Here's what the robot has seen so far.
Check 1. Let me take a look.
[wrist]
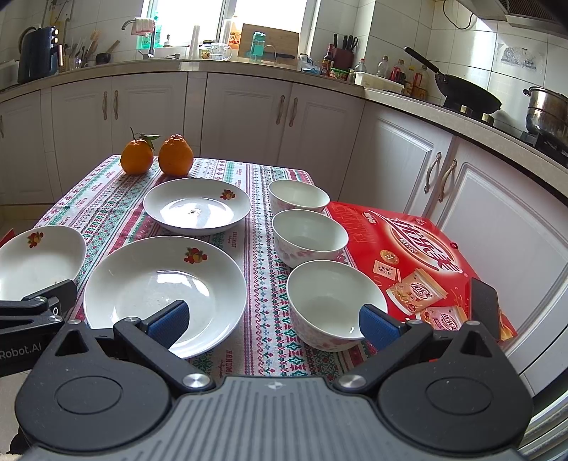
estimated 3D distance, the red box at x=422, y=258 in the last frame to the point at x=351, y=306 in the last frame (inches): 10.9
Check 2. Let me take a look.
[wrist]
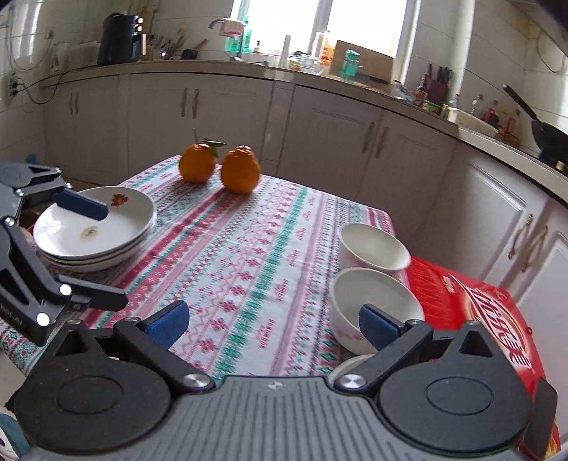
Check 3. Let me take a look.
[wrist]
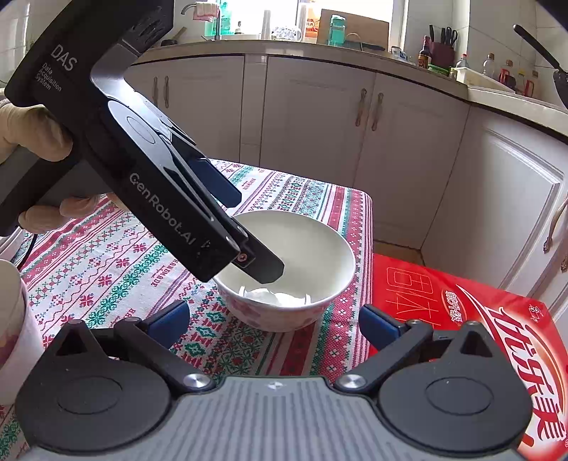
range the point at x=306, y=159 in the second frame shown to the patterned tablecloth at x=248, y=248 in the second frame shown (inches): 33.4
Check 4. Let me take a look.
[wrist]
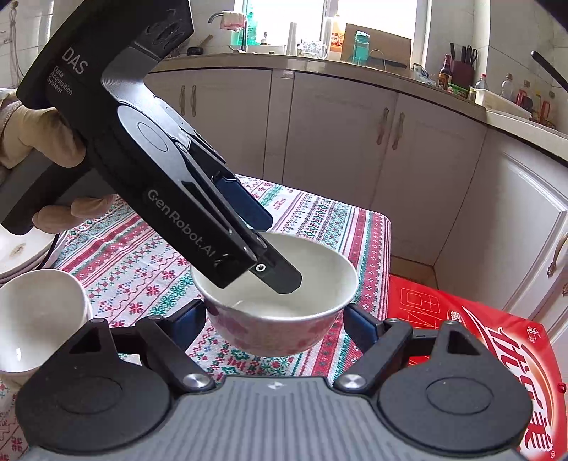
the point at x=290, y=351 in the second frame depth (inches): 9.9
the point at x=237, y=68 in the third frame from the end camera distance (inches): 36.1
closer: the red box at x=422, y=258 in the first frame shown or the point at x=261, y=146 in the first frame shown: red box at x=422, y=258 in the first frame shown
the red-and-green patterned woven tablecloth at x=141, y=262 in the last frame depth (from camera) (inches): 11.5
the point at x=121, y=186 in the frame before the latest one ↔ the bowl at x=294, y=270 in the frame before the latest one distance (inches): 6.7
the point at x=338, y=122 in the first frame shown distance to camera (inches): 46.4
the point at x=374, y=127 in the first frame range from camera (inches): 42.2
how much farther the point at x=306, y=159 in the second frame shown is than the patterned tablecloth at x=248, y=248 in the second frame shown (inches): 29.1
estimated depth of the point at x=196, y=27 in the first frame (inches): 43.1
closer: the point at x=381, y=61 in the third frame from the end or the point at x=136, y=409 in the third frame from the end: point at x=136, y=409 in the third frame from the end
